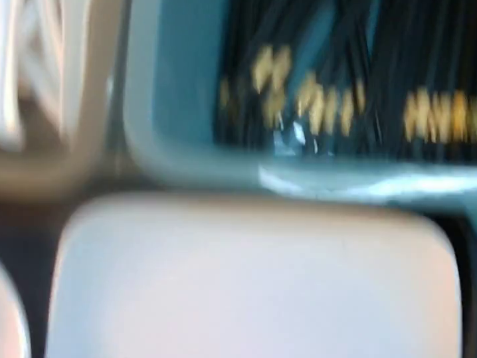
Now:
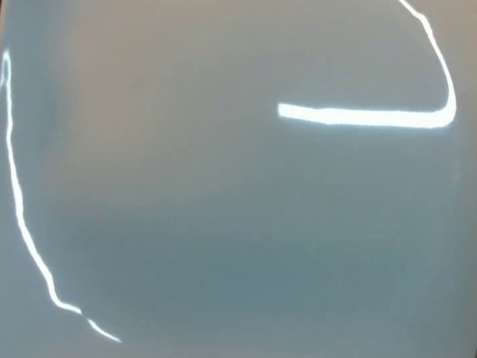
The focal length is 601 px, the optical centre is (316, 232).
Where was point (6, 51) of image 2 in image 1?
[56, 339]
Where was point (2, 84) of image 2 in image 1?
out of view
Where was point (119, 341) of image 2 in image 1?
out of view
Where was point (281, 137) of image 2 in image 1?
out of view
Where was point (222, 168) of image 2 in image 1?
out of view
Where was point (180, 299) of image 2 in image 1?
out of view
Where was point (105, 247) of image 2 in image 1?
out of view
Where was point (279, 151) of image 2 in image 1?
out of view
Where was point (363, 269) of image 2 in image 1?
out of view
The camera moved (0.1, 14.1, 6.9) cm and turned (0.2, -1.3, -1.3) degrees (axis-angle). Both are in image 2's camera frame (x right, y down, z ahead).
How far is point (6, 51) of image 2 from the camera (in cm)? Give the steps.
Match in image 1: (56, 339)
Lens distortion: small
Corrected for the turn = (56, 339) rotated by (-0.2, 1.3, 1.3) degrees = (70, 334)
Disparity in y = 334 − 51 = 283 px
Pixels from centre = 334 − 232 = 102 px
Depth = (focal length × move down − pixels from centre × move ahead) / disparity = (601 × 14.1 − 102 × 6.9) / 283 = (8474.1 − 703.8) / 283 = 7770.3 / 283 = 27.5 cm
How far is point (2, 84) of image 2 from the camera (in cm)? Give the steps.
Match in image 1: out of view, so can't triangulate
Depth by eye ≈ 27.7 cm
